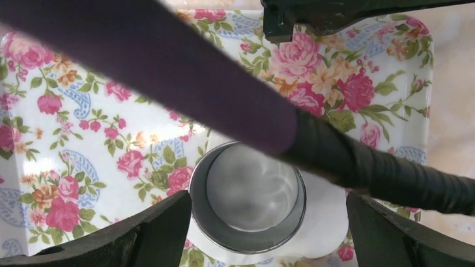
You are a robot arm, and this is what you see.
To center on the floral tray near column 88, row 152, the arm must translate left.
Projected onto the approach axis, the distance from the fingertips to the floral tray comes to 0.050 meters.
